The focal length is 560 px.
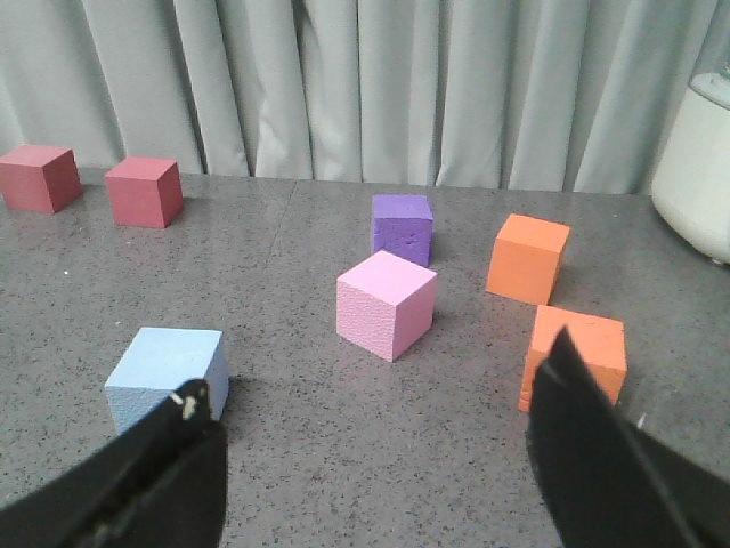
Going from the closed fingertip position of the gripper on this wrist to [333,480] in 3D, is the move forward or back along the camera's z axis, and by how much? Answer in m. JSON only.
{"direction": "forward", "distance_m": 0.253}

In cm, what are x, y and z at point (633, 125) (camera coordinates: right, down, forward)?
(35.0, -17.4, 72.8)

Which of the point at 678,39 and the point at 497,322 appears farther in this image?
the point at 678,39

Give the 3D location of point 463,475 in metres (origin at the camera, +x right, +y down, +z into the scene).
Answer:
(0.068, 0.143, 0.376)

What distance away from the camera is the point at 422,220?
565 millimetres

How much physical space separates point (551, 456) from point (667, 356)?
451mm

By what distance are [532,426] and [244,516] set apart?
28.6cm

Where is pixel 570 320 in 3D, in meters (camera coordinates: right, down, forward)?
(0.159, 0.045, 0.428)

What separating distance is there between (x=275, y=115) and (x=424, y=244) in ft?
0.952

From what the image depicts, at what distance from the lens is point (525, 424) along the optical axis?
41.7 centimetres

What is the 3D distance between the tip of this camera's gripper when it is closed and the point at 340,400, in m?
0.323

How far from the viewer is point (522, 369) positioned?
467 mm

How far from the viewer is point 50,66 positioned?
719 millimetres

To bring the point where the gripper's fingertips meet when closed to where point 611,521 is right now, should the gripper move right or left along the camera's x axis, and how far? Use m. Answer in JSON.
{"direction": "right", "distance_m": 0.032}

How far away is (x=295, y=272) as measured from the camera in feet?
1.905

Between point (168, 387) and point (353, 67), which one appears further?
point (353, 67)

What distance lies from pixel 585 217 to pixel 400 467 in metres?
0.462

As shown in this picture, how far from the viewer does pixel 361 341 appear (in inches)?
18.94

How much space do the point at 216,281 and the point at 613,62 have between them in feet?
1.755

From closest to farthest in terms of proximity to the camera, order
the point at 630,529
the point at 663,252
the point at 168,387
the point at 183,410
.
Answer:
the point at 630,529
the point at 183,410
the point at 168,387
the point at 663,252

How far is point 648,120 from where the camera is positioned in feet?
2.386

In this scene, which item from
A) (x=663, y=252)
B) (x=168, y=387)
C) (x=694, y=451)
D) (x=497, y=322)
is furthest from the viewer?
(x=663, y=252)

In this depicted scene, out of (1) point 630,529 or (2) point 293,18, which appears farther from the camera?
(2) point 293,18

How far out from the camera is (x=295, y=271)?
58.3cm

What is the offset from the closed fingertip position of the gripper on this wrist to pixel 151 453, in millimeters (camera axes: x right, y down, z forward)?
(-34, -3, -32)

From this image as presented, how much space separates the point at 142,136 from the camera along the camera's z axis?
29.61 inches

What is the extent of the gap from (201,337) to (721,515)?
367 millimetres
